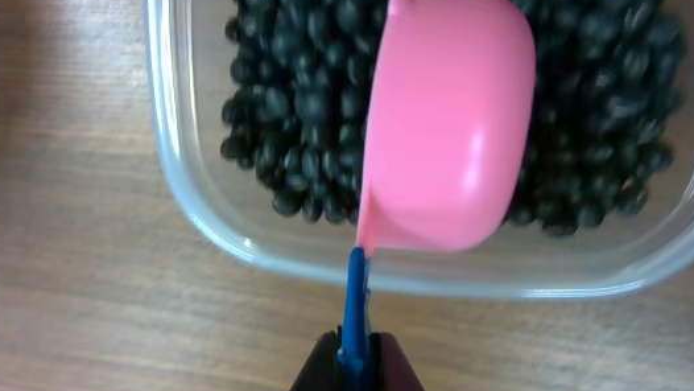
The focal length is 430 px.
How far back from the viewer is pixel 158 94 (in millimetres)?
125

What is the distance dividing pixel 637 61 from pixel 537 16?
32 millimetres

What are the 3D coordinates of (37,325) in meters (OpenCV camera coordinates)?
(-0.178, 0.075, 0.248)

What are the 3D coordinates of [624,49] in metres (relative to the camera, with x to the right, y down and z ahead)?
(0.081, -0.042, 0.121)

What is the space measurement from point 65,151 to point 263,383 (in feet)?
0.518

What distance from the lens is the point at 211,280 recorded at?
0.222 metres

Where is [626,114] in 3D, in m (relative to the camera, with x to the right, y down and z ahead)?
(0.081, -0.023, 0.121)

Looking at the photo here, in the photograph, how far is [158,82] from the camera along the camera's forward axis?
0.407ft

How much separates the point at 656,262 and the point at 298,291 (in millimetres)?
151

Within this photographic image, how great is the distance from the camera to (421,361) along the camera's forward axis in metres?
0.213

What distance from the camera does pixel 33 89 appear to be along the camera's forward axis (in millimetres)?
212

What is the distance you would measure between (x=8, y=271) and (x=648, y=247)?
0.302 metres

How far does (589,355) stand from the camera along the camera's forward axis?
0.649 ft

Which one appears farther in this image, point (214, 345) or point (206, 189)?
point (214, 345)

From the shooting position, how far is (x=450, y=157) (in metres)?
0.099

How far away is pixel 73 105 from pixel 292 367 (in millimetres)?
172

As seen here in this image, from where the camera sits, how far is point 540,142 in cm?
13.2

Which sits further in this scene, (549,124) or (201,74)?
(201,74)

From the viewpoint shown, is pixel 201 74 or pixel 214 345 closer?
pixel 201 74

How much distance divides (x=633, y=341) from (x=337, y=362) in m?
0.182

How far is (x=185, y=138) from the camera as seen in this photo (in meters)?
0.130

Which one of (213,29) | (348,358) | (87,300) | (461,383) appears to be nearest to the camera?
(348,358)

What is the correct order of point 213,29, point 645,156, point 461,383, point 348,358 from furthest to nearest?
1. point 461,383
2. point 213,29
3. point 645,156
4. point 348,358
